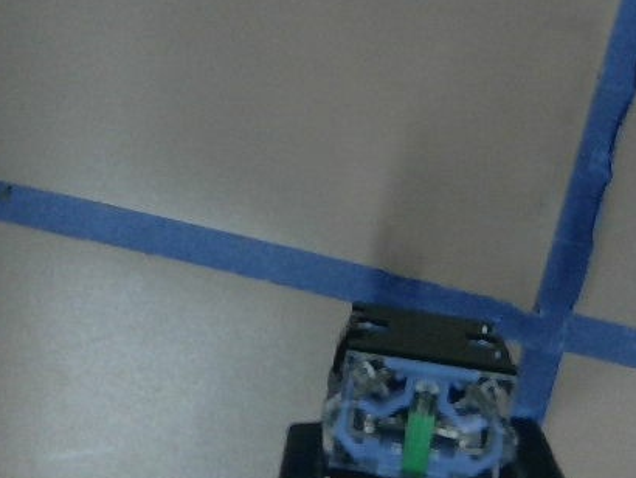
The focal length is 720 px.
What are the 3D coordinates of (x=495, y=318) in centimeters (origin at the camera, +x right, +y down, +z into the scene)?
(4.4, 2.0, 17.7)

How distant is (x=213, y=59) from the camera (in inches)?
6.86

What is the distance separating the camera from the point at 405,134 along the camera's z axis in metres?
0.172

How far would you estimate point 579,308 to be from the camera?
0.571ft

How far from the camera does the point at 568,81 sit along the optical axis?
0.166 meters

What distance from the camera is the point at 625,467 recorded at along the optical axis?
0.179 metres

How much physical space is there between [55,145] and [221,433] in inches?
3.31

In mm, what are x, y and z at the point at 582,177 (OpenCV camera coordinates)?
(63, -15, 169)

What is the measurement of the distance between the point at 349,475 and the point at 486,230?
68 millimetres

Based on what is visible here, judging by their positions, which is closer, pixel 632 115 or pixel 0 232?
pixel 632 115

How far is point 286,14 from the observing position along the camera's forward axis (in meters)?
0.171

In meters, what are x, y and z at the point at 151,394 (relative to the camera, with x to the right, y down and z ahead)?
(-0.043, 0.040, 0.189)

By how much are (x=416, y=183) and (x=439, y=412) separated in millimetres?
59

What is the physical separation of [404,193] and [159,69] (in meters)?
0.067

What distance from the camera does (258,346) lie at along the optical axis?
0.604 ft

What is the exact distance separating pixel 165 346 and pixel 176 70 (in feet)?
0.227

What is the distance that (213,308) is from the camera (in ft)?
0.604

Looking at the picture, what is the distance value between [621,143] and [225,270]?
10.1cm

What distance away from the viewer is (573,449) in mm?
180
